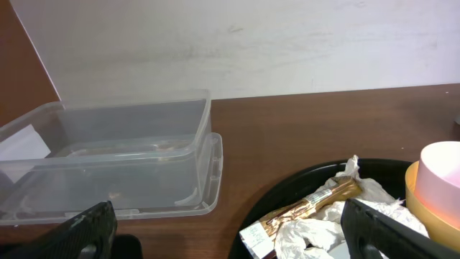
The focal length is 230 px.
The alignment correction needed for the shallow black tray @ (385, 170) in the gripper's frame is 21.4 cm right and 11.8 cm down.
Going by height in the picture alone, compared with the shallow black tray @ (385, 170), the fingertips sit lower.
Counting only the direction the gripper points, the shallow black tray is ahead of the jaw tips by 19.3 cm.
